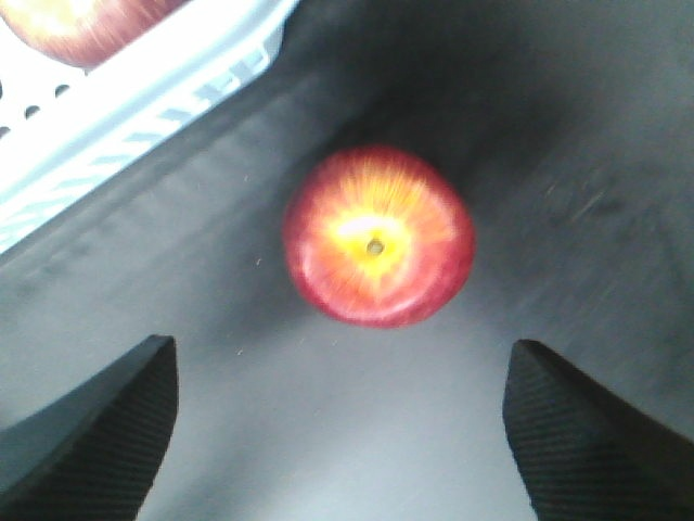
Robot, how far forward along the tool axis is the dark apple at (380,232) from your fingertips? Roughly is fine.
Estimated 9 centimetres.

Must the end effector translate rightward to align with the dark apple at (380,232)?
Yes

